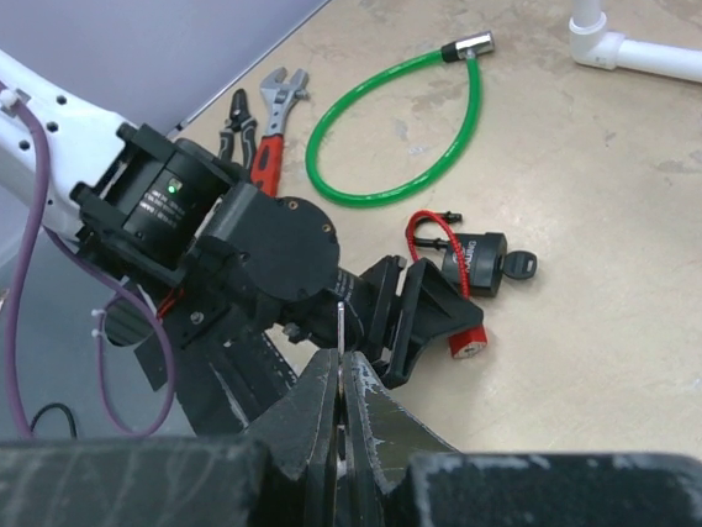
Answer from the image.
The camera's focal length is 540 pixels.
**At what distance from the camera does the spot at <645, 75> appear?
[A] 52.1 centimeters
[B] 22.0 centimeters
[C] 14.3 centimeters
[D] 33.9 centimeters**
A

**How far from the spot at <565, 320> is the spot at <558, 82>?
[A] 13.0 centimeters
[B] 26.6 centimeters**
B

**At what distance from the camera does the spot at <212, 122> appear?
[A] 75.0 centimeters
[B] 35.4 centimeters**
A

